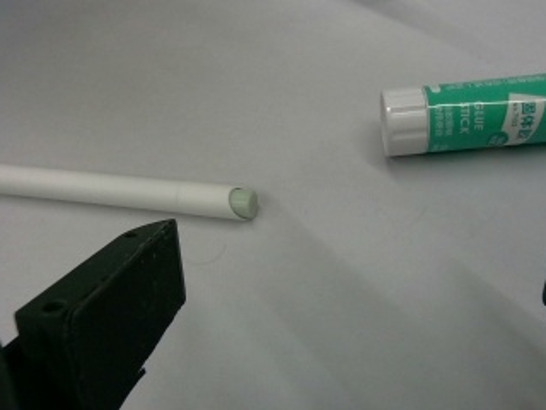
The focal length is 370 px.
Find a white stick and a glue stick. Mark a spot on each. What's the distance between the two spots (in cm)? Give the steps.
White stick: at (113, 190), depth: about 14.3 cm
Glue stick: at (526, 108), depth: about 12.7 cm
Difference in the image plane: about 15.4 cm
Depth difference = 14.3 - 12.7 = 1.6 cm
Total distance = sqrt(difference in the image plane^2 + depth difference^2) = sqrt(15.4^2 + 1.6^2) = 15.5 cm
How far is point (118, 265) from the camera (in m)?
0.067
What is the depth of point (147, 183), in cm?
14.2
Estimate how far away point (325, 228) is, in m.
0.137
